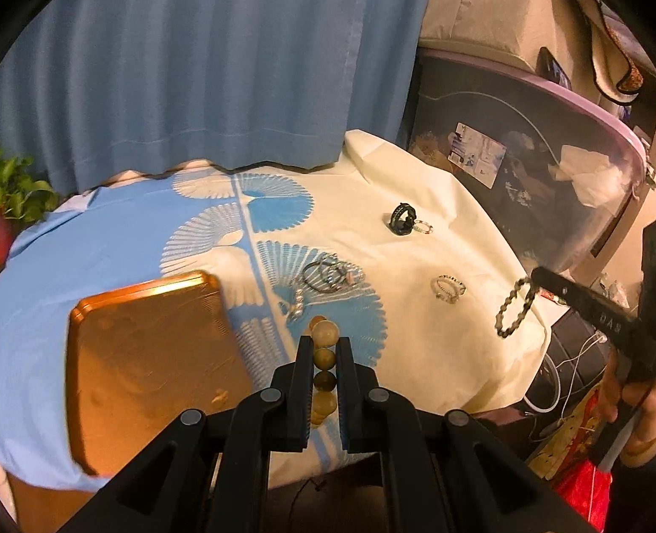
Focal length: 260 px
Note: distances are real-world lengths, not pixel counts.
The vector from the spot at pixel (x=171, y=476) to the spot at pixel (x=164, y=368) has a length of two hundred sixty-four millimetres.
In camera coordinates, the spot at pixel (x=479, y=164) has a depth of four hundred ninety-four millimetres.
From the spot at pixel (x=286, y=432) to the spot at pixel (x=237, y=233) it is four hundred sixteen millimetres.
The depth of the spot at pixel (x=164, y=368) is two hundred forty-three millimetres.
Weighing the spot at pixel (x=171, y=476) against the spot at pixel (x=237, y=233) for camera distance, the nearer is the spot at pixel (x=171, y=476).
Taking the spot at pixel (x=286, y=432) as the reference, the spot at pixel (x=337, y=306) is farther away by two hundred ninety-four millimetres.
